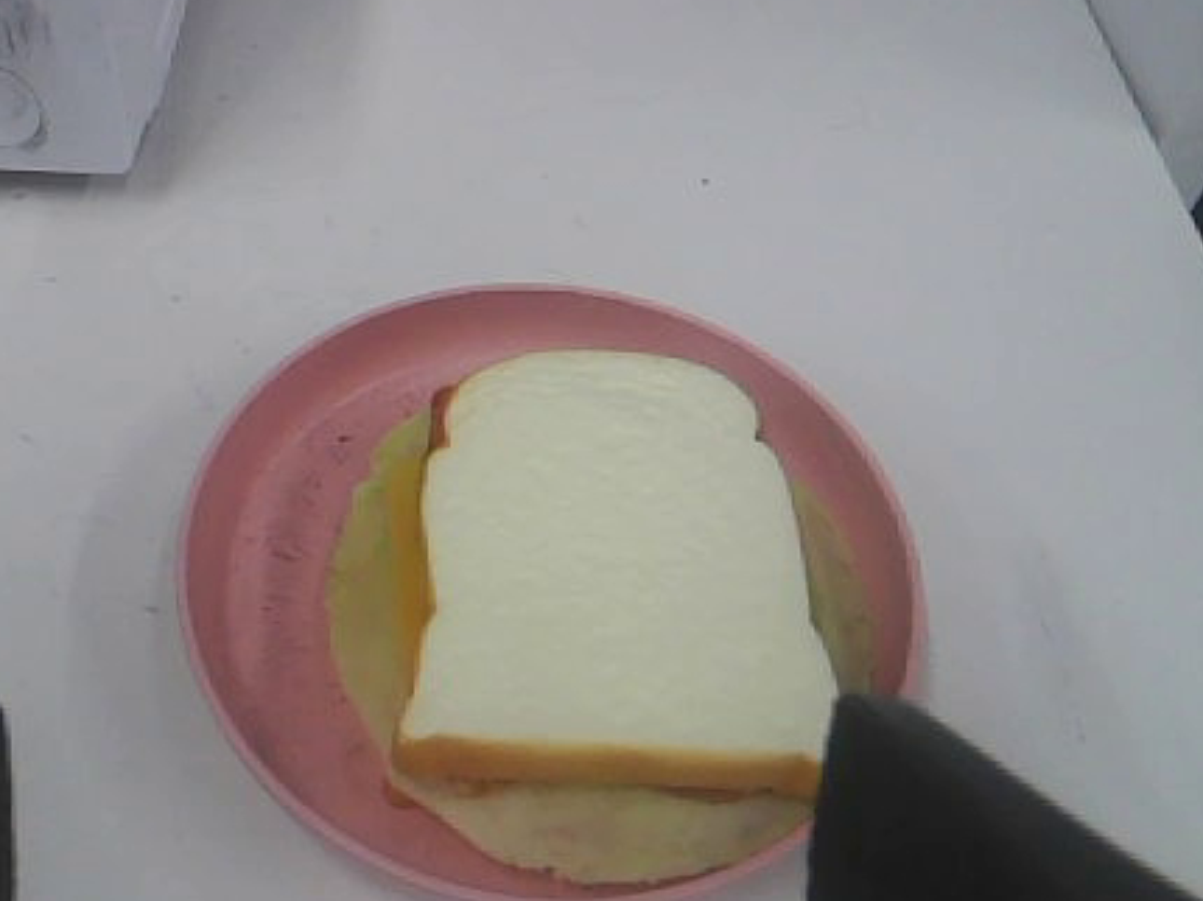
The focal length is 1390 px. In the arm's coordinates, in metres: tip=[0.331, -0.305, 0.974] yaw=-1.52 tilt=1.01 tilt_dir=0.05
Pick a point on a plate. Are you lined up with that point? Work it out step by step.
Plate: pixel (253, 572)
Where the gripper would land if lowered vertically: below the picture
Offset right in the picture ≈ -0.040 m
Offset up in the picture ≈ 0.171 m
Picture right, in the arm's axes = (cos(yaw), sin(yaw)) = (cos(-1.52), sin(-1.52)) = (0.051, -0.999)
Picture up, in the arm's axes = (-sin(yaw), cos(yaw)) = (0.999, 0.051)
Move = offset right × picture right + offset up × picture up = -0.040 × (0.051, -0.999) + 0.171 × (0.999, 0.051) = (0.169, 0.049) m
Target = tip + move = (0.331, -0.305) + (0.169, 0.049) = (0.500, -0.256) m
Length of the move = √(0.169² + 0.049²) = 0.176 m
Lined up (within 0.02 m)? 0.176 ≥ 0.02, so no
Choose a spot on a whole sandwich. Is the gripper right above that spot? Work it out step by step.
Whole sandwich: pixel (616, 572)
Where the gripper would land if lowered vertically: below the picture
Offset right in the picture ≈ 0.059 m
Offset up in the picture ≈ 0.142 m
Picture right, in the arm's axes = (cos(yaw), sin(yaw)) = (cos(-1.52), sin(-1.52)) = (0.051, -0.999)
Picture up, in the arm's axes = (-sin(yaw), cos(yaw)) = (0.999, 0.051)
Move = offset right × picture right + offset up × picture up = 0.059 × (0.051, -0.999) + 0.142 × (0.999, 0.051) = (0.145, -0.052) m
Target = tip + move = (0.331, -0.305) + (0.145, -0.052) = (0.476, -0.357) m
Length of the move = √(0.145² + (-0.052)²) = 0.154 m
Lined up (within 0.02 m)? 0.154 ≥ 0.02, so no
